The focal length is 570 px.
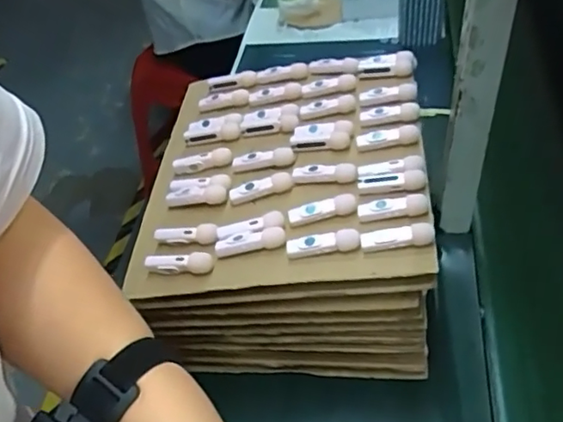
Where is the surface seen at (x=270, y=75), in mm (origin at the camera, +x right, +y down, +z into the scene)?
(-13, -173, 724)

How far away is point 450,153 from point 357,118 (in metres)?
0.11

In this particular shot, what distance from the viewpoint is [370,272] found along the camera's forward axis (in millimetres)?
491

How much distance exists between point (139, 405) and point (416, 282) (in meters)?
0.25

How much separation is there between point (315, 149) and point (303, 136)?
21mm

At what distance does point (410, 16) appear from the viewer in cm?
103.2

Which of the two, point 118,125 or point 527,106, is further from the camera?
point 118,125

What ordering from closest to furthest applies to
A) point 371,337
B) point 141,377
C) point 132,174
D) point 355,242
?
point 141,377, point 355,242, point 371,337, point 132,174

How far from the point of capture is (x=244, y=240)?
536 millimetres

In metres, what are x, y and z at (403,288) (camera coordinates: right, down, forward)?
(0.108, 0.068, 0.493)

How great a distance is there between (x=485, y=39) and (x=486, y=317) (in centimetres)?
33.4

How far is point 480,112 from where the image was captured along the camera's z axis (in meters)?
0.57

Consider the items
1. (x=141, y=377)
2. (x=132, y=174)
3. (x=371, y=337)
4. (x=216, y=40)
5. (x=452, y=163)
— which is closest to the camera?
(x=141, y=377)

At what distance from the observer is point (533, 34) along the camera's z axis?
21.88 inches

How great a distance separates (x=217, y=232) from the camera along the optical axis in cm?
54.7

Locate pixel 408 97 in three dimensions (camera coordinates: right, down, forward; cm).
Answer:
(14.2, -12.6, 62.0)

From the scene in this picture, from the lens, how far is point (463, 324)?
640mm

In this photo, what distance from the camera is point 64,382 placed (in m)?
0.38

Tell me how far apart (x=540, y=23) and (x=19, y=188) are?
48.2 centimetres

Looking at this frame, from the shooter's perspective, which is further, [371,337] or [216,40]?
[216,40]

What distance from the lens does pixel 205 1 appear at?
1389mm

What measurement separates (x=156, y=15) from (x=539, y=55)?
3.608ft

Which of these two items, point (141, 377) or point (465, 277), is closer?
point (141, 377)
